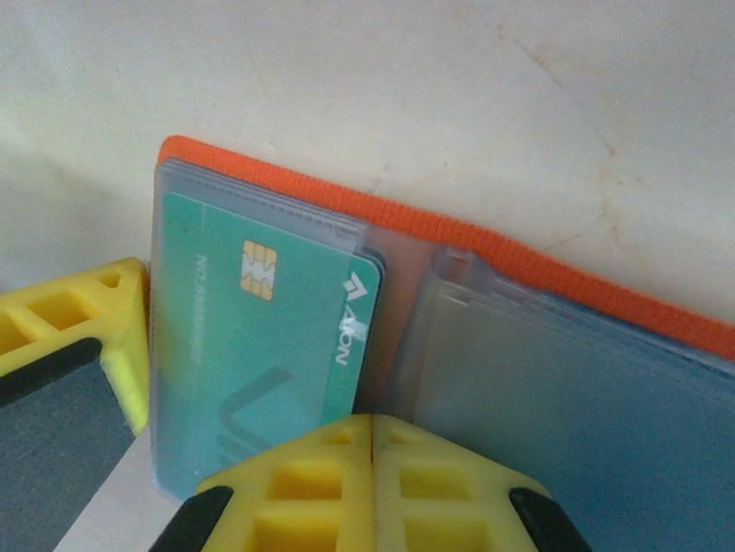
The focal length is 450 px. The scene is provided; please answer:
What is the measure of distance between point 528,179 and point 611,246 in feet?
0.054

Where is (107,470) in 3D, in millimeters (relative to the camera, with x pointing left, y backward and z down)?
(59, -102, 44)

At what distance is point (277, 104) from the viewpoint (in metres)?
0.089

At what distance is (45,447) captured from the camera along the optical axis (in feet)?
0.263

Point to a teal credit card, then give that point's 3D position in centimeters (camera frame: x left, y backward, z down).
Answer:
(258, 338), at (2.3, -9.9, 1.4)

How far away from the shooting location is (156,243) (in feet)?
0.349

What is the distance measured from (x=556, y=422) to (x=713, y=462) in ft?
0.077

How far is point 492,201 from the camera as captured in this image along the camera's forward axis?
7.6 centimetres

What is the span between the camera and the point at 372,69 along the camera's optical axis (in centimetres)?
7.9

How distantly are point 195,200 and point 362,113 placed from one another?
42 millimetres

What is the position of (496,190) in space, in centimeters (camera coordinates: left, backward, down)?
(-2.2, -7.6, -1.4)

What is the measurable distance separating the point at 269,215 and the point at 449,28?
0.154ft

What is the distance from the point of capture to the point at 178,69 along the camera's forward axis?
0.097 metres

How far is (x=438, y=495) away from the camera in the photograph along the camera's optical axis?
0.242ft

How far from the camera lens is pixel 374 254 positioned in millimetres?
83

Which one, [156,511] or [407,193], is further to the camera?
[156,511]

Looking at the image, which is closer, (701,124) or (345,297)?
(701,124)

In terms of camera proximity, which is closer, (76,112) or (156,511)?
(76,112)
